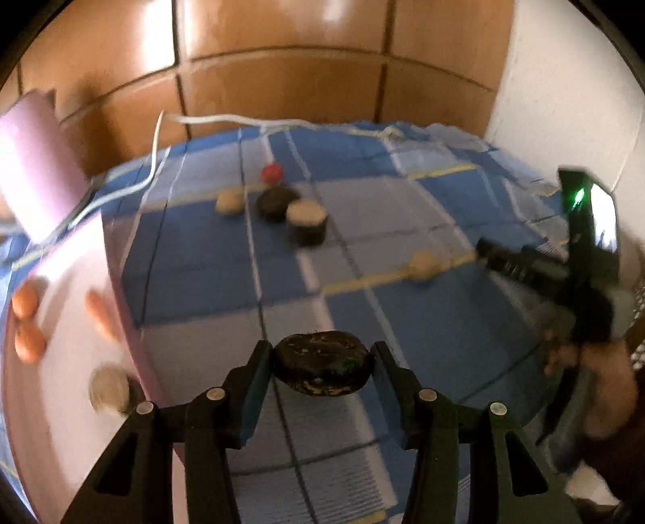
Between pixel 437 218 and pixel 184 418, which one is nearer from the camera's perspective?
pixel 184 418

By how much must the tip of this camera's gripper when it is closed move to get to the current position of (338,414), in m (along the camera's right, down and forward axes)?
(0.010, 0.042, -0.003)

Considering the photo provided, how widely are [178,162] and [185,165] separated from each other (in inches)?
0.97

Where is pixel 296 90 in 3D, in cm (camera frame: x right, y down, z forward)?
(-4.4, -35.9, 36.3)

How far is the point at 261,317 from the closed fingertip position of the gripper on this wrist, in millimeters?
55

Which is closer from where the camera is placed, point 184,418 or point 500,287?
point 184,418

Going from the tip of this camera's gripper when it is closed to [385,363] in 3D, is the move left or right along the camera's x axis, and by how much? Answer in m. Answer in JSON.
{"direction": "right", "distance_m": 0.026}

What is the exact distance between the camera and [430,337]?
0.162 m

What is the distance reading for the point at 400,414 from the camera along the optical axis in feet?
0.215

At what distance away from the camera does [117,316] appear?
4.63 inches

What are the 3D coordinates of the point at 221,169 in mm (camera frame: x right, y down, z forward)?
(-133, -149, 289)

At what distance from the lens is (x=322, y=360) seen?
100 mm

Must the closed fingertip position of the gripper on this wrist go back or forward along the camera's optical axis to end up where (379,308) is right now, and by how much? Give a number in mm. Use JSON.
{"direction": "forward", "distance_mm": 45}

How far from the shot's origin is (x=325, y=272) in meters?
0.196

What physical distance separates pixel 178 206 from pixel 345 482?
0.296 m

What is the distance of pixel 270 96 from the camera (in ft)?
1.182

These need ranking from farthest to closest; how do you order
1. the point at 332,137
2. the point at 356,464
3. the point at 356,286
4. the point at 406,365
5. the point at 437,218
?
1. the point at 332,137
2. the point at 437,218
3. the point at 356,286
4. the point at 406,365
5. the point at 356,464

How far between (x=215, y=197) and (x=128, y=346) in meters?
0.195

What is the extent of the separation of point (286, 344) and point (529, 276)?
17.4 centimetres

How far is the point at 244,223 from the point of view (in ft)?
0.742

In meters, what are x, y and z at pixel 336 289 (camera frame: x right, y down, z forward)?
(0.012, 0.006, 0.186)

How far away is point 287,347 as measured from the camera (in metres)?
0.111

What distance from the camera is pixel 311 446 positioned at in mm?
115

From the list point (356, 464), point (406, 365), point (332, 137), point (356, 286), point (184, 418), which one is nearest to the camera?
point (184, 418)

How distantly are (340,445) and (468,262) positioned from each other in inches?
7.84

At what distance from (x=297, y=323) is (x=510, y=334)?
6.97 inches

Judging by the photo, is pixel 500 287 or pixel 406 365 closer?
pixel 406 365
